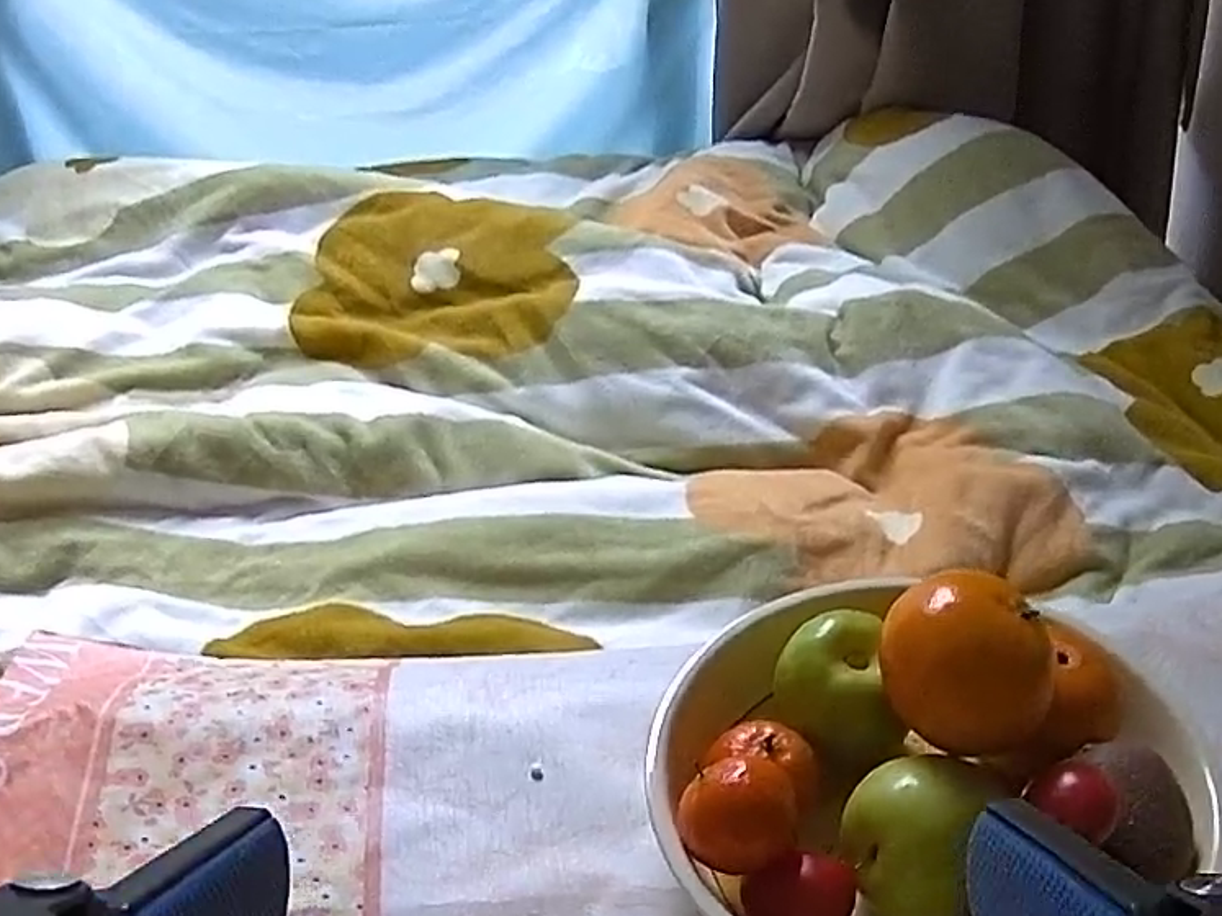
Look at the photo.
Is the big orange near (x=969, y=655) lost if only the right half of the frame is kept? no
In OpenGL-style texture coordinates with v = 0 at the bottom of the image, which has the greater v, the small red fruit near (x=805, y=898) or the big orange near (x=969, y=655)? the big orange
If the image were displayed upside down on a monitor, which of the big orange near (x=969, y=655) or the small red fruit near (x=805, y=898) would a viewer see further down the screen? the big orange
